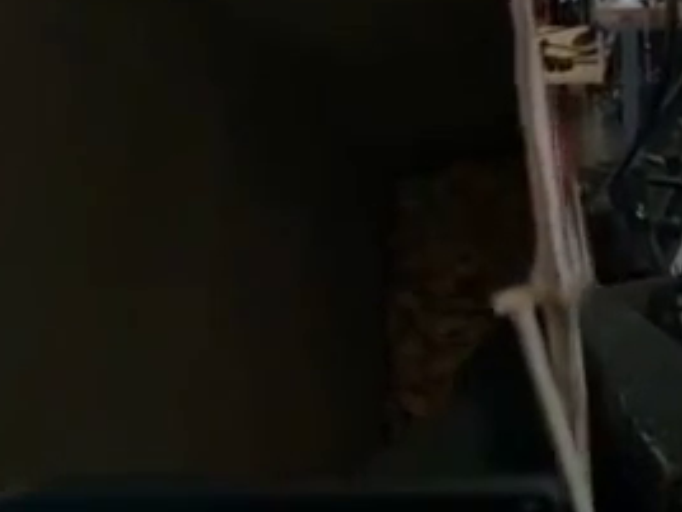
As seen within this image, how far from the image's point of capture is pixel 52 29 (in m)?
0.177

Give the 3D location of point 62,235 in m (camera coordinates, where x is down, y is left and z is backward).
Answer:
(-0.004, 0.054, -0.175)

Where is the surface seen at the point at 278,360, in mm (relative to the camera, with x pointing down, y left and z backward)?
(27, 15, -228)

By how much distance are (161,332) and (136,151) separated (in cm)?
4.0

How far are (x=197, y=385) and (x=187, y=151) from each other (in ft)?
0.180

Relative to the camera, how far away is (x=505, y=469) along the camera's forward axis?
0.061 meters

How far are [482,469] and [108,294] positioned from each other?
135 millimetres

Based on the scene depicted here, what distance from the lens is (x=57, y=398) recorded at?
17.0 cm

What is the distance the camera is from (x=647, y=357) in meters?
0.079

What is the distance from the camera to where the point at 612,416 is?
0.076 metres

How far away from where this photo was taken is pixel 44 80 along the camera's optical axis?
17.5 centimetres

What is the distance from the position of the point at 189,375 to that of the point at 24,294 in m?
0.046

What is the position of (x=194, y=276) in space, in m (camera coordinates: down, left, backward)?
(0.004, 0.033, -0.204)

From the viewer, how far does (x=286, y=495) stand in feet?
0.120

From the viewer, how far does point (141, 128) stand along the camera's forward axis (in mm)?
195

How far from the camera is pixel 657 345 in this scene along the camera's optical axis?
0.082 m
